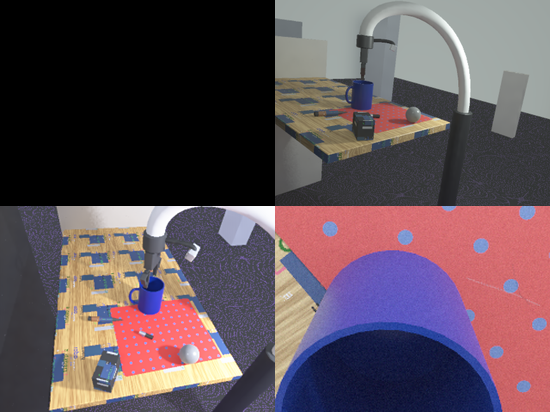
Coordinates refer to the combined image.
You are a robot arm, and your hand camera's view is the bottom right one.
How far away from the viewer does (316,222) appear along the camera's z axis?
0.255 meters

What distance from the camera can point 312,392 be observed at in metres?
0.221

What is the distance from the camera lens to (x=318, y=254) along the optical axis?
26.2 centimetres

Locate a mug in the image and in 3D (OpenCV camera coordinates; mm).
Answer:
[391, 389], at (-14, 51, 280)

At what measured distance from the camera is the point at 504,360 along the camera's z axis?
0.289m

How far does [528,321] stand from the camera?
11.04 inches

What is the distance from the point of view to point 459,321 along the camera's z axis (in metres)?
0.190
